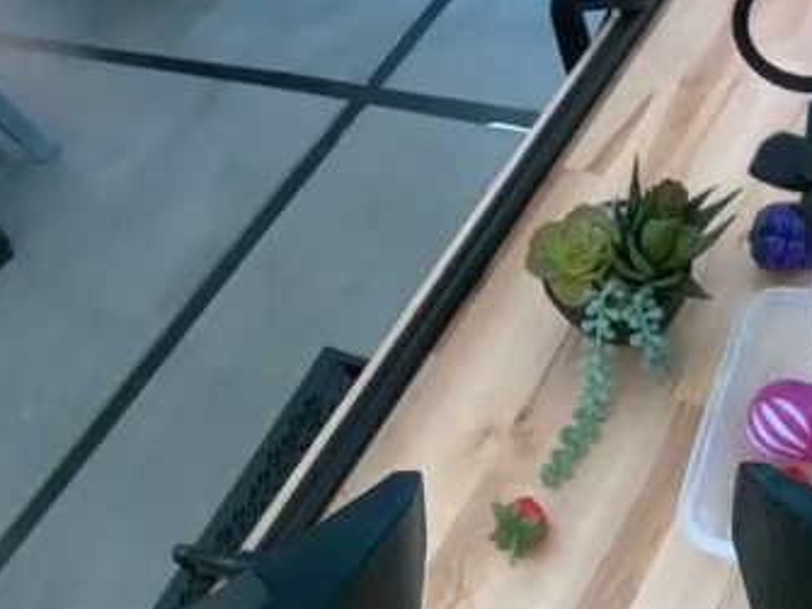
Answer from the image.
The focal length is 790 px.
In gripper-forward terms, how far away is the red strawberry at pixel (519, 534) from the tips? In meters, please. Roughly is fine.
0.32m
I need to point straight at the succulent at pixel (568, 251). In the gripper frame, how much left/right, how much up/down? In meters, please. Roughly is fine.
0.03m right / 0.05m down
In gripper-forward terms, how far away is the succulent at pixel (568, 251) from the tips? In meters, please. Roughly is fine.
0.41m
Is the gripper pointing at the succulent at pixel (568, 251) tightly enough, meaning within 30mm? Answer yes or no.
no
